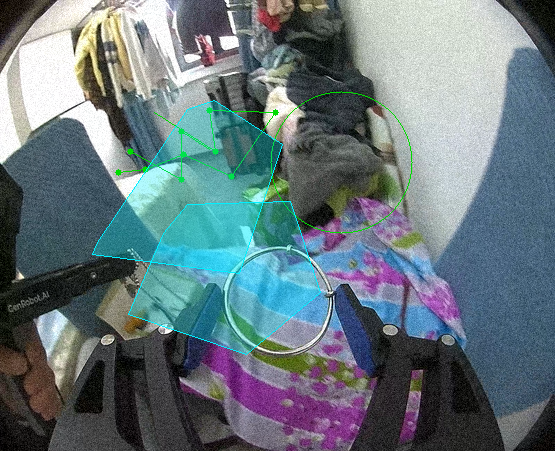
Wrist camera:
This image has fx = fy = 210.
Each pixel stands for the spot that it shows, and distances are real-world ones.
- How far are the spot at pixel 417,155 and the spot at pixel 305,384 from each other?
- 0.674 metres
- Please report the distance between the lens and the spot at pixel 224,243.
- 1.039 metres
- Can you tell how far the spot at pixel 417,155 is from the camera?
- 0.528 metres
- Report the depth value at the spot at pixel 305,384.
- 0.283 metres
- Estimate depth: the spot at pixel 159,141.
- 2.054 metres
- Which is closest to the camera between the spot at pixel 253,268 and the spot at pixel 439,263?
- The spot at pixel 439,263
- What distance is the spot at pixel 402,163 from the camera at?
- 0.652 metres
